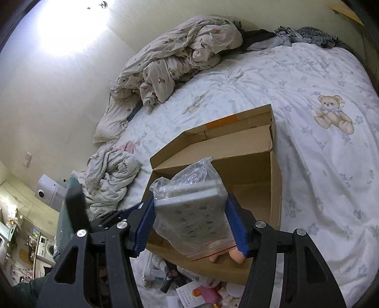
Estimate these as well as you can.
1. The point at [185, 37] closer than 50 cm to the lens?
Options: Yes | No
No
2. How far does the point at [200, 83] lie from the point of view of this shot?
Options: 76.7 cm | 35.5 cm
76.7 cm
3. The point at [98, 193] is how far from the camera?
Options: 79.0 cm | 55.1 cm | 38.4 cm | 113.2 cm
55.1 cm
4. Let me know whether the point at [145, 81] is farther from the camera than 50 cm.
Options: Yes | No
Yes
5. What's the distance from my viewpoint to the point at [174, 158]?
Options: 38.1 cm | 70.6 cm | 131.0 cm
38.1 cm
